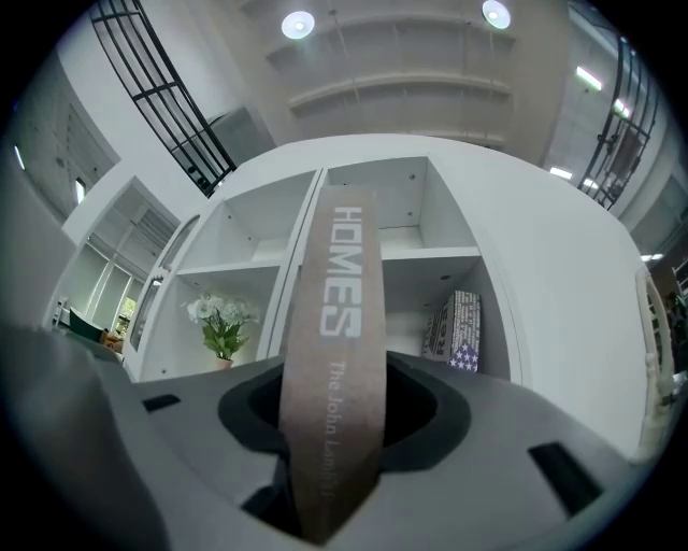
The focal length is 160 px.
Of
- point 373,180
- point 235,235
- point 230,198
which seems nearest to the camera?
point 373,180

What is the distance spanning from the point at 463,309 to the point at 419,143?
129.3cm

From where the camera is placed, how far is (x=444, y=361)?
0.171 metres

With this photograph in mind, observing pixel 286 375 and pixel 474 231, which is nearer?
pixel 286 375

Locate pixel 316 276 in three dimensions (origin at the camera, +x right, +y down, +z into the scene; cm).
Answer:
(-1.5, 0.1, 8.7)

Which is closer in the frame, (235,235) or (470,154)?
(235,235)

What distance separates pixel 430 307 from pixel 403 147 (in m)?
1.123

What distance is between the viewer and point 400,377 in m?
0.072

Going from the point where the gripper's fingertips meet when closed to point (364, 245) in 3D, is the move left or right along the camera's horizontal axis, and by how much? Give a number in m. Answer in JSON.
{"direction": "right", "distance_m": 0.020}

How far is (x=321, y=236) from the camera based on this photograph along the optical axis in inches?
3.86

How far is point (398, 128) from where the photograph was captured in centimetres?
272.2

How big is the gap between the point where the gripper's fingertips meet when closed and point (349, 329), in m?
0.042

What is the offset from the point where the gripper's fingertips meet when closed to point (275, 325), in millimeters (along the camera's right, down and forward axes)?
(-80, 14, 88)

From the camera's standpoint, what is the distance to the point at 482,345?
160mm

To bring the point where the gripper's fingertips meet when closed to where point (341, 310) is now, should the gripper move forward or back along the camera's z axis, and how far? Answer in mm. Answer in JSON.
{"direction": "back", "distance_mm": 27}

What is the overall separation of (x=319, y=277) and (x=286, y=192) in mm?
484

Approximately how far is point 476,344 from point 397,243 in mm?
396

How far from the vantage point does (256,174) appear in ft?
4.407

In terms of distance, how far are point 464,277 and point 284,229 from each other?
60.4 centimetres

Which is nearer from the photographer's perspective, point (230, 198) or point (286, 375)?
point (286, 375)

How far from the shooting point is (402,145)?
944 millimetres

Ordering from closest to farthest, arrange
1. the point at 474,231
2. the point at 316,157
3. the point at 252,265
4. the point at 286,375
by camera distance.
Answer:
the point at 286,375 < the point at 474,231 < the point at 252,265 < the point at 316,157

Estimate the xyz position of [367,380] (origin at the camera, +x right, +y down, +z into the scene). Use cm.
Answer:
(1.1, 5.0, 6.7)

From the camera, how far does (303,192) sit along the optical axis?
45.9cm

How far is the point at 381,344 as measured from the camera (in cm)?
7.4

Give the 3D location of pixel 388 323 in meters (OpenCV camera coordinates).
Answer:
(0.110, 0.122, 0.380)

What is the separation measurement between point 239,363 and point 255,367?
490 mm
